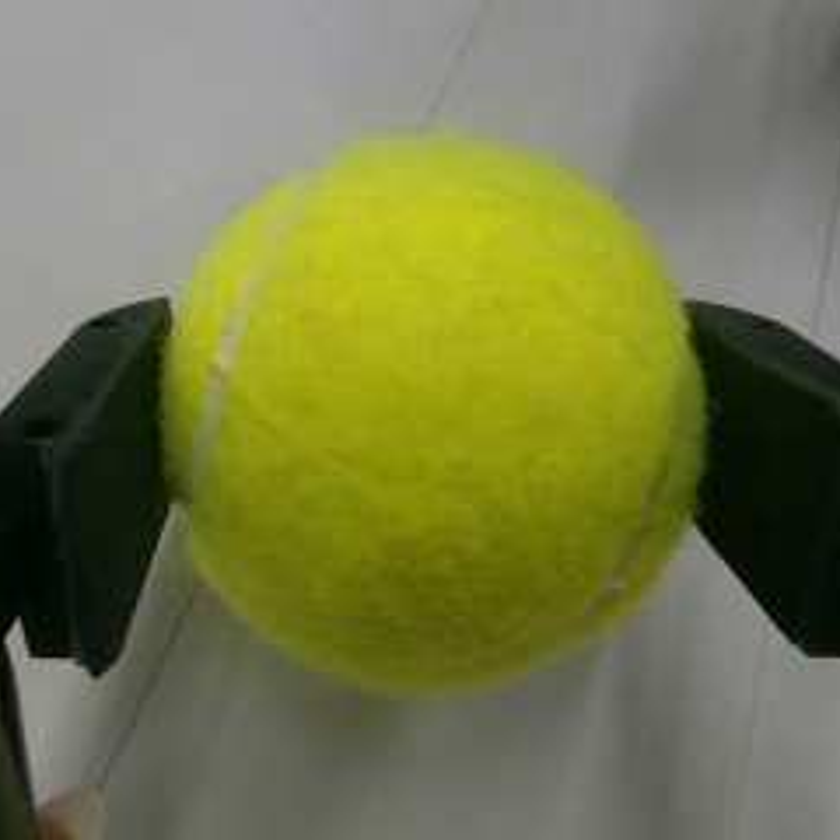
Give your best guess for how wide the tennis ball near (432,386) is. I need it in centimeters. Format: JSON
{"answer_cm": 6.2}
